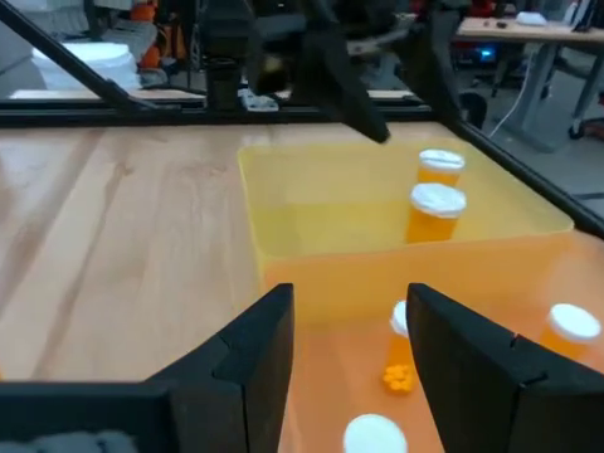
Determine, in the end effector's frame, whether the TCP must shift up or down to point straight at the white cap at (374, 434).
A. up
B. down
B. down
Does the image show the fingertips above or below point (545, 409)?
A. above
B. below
A. above
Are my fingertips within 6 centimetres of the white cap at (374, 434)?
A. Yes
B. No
B. No
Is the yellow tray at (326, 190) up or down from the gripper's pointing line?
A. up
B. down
B. down
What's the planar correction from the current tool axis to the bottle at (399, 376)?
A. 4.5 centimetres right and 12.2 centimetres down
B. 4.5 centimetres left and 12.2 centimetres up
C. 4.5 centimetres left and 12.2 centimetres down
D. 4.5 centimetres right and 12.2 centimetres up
A. 4.5 centimetres right and 12.2 centimetres down
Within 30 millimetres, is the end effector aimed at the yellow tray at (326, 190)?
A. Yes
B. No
B. No
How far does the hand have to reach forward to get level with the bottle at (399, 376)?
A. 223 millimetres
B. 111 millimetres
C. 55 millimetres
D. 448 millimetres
B. 111 millimetres
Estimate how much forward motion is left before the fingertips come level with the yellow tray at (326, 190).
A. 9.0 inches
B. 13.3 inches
B. 13.3 inches
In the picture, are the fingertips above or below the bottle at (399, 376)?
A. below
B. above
B. above
